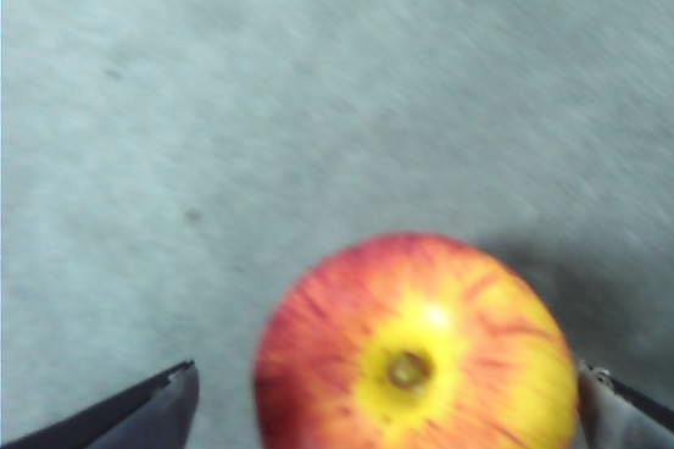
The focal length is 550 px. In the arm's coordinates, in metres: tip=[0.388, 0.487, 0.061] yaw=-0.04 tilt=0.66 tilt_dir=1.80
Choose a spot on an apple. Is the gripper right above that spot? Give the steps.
Apple: at (416, 375)
Spot straight below the gripper: (399, 376)
Offset right in the image ≈ 0.009 m
Offset up in the image ≈ -0.002 m
Image right, in the arm's axes = (cos(yaw), sin(yaw)) = (cos(-0.04), sin(-0.04)) = (0.999, -0.040)
Image up, in the arm's axes = (-sin(yaw), cos(yaw)) = (0.040, 0.999)
Move = offset right × image right + offset up × image up = 0.009 × (0.999, -0.040) + (-0.002) × (0.040, 0.999) = (0.009, -0.002) m
Target = tip + move = (0.388, 0.487) + (0.009, -0.002) = (0.397, 0.485) m
Length of the move = √(0.009² + (-0.002)²) = 0.009 m
Lined up (within 0.02 m)? 0.009 < 0.02, so yes
